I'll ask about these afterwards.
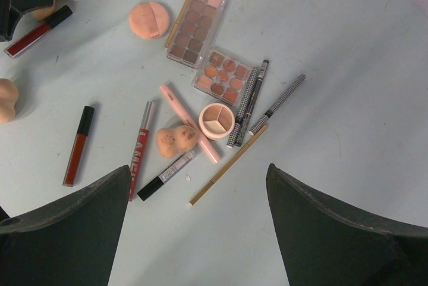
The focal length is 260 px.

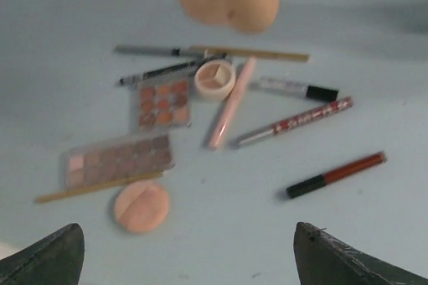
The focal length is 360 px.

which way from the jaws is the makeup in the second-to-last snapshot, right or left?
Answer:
left
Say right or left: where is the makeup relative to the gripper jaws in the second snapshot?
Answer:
right
